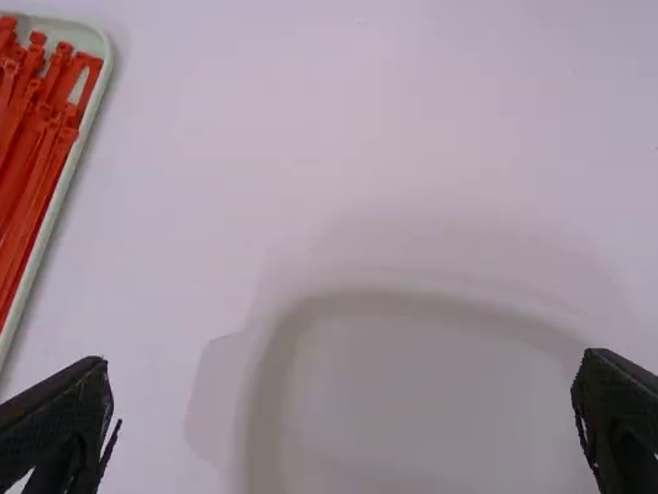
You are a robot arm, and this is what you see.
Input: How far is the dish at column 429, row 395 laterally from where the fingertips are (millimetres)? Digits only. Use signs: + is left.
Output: -47
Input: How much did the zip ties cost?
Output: Can't tell from the photo.
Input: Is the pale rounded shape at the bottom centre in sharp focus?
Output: No, it's blurry.
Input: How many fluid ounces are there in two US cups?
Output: There are 16 US fluid ounces in two US cups.
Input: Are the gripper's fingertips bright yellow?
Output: No, they're black.
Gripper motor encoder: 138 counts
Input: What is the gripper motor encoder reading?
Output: The gripper motor encoder reads 138 counts.
